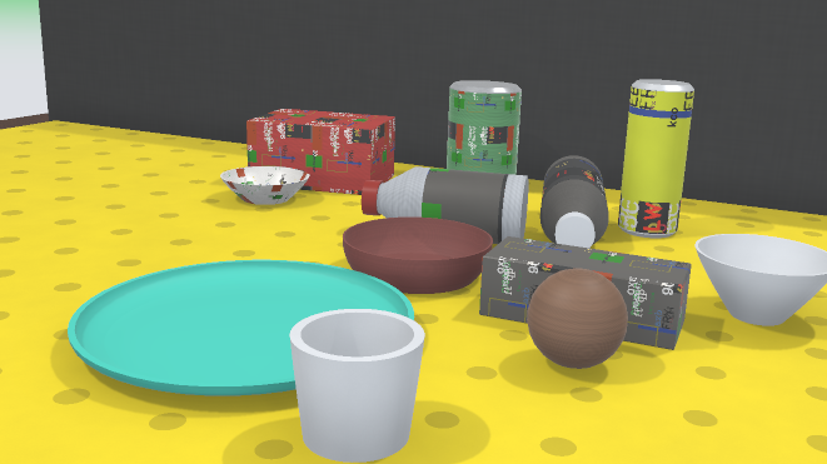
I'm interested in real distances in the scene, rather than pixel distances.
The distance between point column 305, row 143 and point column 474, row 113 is 17.1 centimeters.
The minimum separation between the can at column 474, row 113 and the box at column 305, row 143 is 6.3 centimeters.
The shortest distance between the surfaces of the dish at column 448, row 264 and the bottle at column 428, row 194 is 1.4 centimeters.
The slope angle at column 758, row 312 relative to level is 55°.
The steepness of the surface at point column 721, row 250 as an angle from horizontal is 60°.
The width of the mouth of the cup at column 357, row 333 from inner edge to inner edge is 5.2 centimeters.
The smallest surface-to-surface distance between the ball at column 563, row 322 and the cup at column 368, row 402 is 8.9 centimeters.
